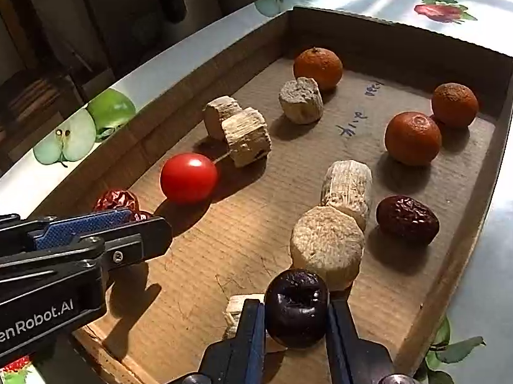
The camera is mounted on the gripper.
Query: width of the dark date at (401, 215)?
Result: Roughly 1.9 cm.
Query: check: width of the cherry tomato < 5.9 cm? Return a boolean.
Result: True
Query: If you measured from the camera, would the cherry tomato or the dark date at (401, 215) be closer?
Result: The dark date.
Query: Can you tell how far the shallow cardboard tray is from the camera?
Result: Roughly 17.9 cm.
